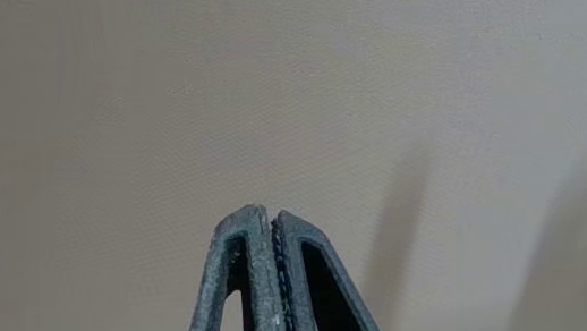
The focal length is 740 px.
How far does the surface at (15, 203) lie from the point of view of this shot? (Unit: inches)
~17.4 inches.
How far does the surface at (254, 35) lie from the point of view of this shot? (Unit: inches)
~16.4 inches.
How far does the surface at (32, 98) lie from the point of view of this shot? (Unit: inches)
~16.0 inches.
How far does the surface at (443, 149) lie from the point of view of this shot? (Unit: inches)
~19.2 inches.
